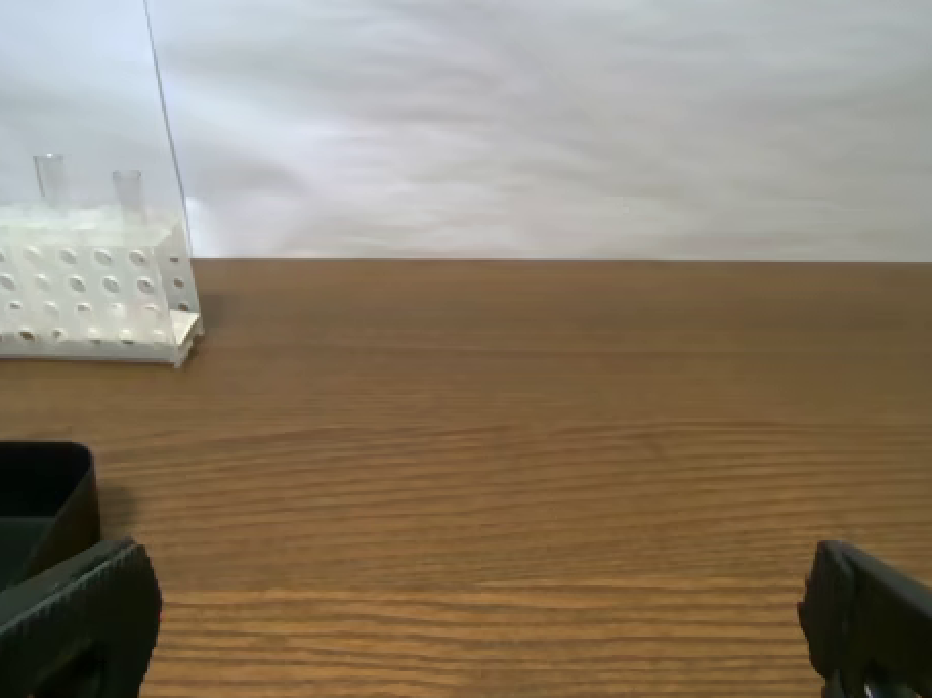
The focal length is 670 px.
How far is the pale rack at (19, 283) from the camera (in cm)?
44.5
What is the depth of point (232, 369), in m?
0.46
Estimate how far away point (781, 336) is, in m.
0.53
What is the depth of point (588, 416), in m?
0.43
